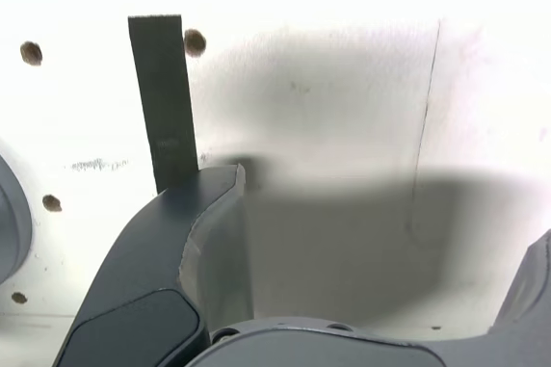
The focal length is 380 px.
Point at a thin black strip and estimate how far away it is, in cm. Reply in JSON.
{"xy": [156, 37], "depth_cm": 13.8}
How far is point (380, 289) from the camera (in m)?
0.187
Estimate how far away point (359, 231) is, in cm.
17.2
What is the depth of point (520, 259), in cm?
17.3
